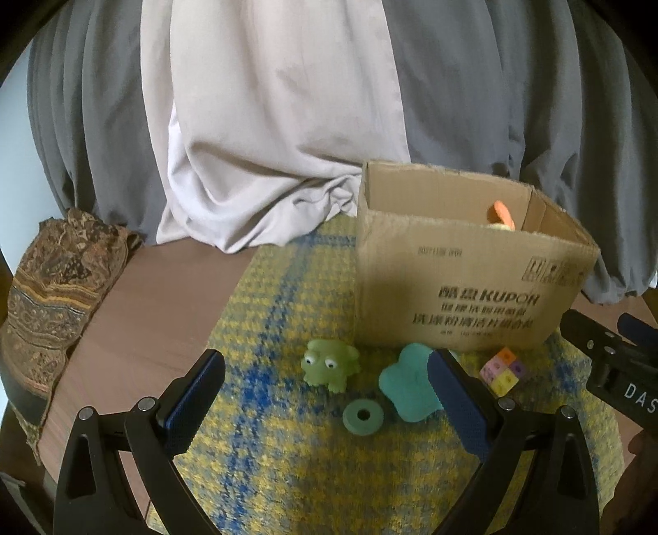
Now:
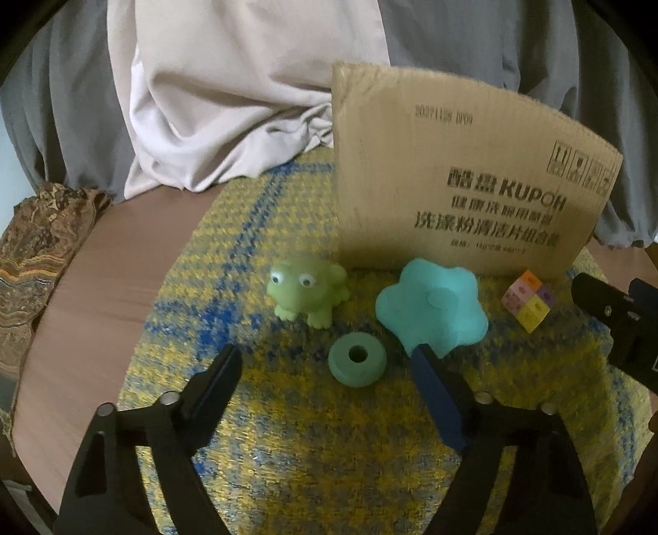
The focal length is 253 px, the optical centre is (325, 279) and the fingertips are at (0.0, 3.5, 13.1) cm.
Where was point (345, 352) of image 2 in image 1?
[355, 413]
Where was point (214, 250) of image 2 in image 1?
[251, 318]
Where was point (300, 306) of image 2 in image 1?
[324, 380]
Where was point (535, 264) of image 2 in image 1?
[512, 341]
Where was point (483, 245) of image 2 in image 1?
[466, 333]
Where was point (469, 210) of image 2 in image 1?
[455, 312]
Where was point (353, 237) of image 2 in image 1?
[366, 328]
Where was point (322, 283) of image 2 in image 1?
[342, 365]
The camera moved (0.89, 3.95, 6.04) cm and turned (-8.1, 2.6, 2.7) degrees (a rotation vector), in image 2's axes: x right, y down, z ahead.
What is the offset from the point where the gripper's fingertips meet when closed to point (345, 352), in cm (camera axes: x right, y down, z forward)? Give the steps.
In image 1: (355, 413)
Lens distortion: too large to triangulate
Depth by eye ≈ 14.2 cm
Right of the camera = (x − centre x) × depth / focal length = (345 − 325) × 14.2 / 253 = 1.1 cm
Down from the camera = (y − centre y) × depth / focal length = (352 − 279) × 14.2 / 253 = 4.1 cm
Offset = (right, down, depth) − fingertips = (1.1, 4.1, 14.2) − (0.0, 3.5, 13.1) = (1.1, 0.6, 1.1) cm
If I closed now, would that point be between the fingertips? maybe
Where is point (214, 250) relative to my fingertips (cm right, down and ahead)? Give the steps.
In image 1: (251, 318)
Lens distortion: too large to triangulate
Depth by eye ≈ 23.4 cm
Right of the camera ≈ -11.1 cm
Down from the camera ≈ -2.9 cm
Offset = (right, down, depth) − fingertips = (-11.1, -2.9, 23.4) − (0.0, 3.5, 13.1) = (-11.1, -6.4, 10.3) cm
If I closed now, would that point be between the fingertips? no
